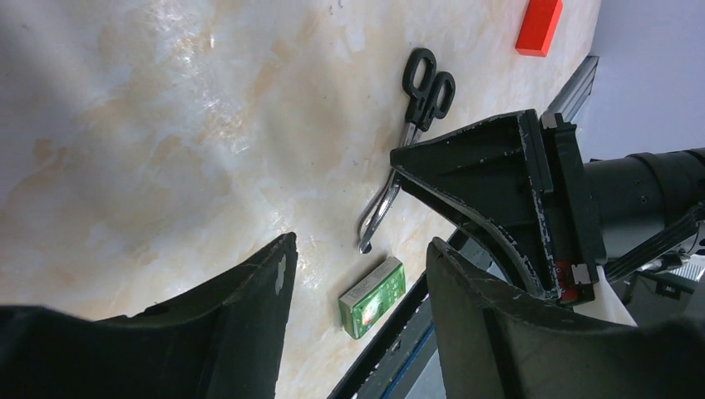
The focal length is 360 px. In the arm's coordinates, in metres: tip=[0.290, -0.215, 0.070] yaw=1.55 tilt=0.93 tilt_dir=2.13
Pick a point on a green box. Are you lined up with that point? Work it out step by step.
Green box: at (373, 295)
Spot straight below the gripper: (274, 206)
Offset right in the image ≈ 0.069 m
Offset up in the image ≈ -0.092 m
Image right, in the arm's axes = (cos(yaw), sin(yaw)) = (cos(1.55), sin(1.55)) = (0.021, 1.000)
Image up, in the arm's axes = (-sin(yaw), cos(yaw)) = (-1.000, 0.021)
Move = offset right × image right + offset up × image up = 0.069 × (0.021, 1.000) + (-0.092) × (-1.000, 0.021) = (0.093, 0.067) m
Target = tip + move = (0.290, -0.215) + (0.093, 0.067) = (0.383, -0.148) m
Length of the move = √(0.093² + 0.067²) = 0.115 m
Lined up (within 0.02 m)? 0.115 ≥ 0.02, so no
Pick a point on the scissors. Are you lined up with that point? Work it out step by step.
Scissors: at (424, 108)
Spot straight below the gripper: (274, 206)
Offset right in the image ≈ 0.131 m
Offset up in the image ≈ 0.034 m
Image right, in the arm's axes = (cos(yaw), sin(yaw)) = (cos(1.55), sin(1.55)) = (0.021, 1.000)
Image up, in the arm's axes = (-sin(yaw), cos(yaw)) = (-1.000, 0.021)
Move = offset right × image right + offset up × image up = 0.131 × (0.021, 1.000) + 0.034 × (-1.000, 0.021) = (-0.031, 0.132) m
Target = tip + move = (0.290, -0.215) + (-0.031, 0.132) = (0.259, -0.083) m
Length of the move = √((-0.031)² + 0.132²) = 0.136 m
Lined up (within 0.02 m)? 0.136 ≥ 0.02, so no
